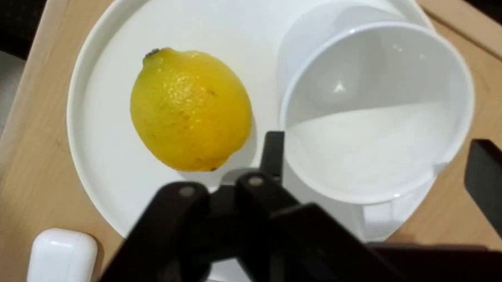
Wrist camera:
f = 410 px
teleop here, will the lemon @ x=190, y=111 fit between the pads at 0.1 m open?
yes
What's the distance to the small white case @ x=61, y=262 from the camera position (metres)? A rough figure will do.
0.31 m
At what distance from the camera does the mug cup @ x=341, y=66 appear (metres)? A rough figure will do.
0.26 m
